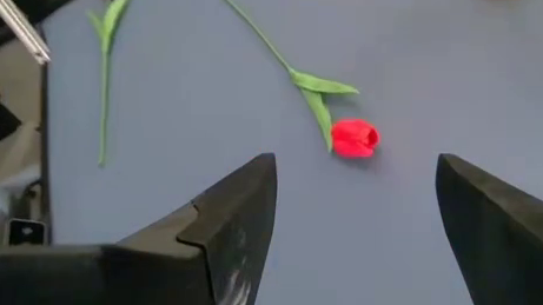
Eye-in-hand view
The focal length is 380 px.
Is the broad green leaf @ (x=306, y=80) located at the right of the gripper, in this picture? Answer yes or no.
no

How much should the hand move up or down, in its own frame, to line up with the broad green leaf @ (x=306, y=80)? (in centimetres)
down by 6.3 centimetres

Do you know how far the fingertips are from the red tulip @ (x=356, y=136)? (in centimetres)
23.0 centimetres

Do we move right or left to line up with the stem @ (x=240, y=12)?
left

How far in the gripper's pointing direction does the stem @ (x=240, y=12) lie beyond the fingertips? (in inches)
16.6 inches

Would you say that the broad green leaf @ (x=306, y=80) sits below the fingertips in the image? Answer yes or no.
no

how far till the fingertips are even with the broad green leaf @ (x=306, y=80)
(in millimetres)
299 millimetres

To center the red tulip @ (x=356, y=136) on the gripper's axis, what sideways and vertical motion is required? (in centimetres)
right by 1.8 centimetres / down by 8.8 centimetres

